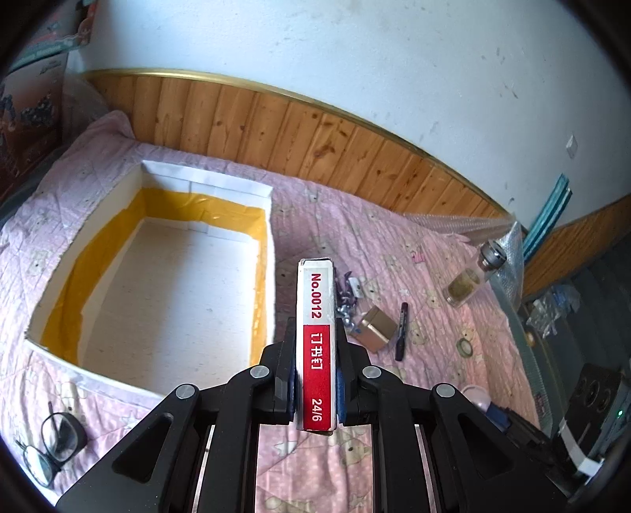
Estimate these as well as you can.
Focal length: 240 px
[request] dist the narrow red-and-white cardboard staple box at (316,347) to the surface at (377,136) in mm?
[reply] about 648 millimeters
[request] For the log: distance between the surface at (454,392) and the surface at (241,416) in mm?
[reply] about 67 millimeters
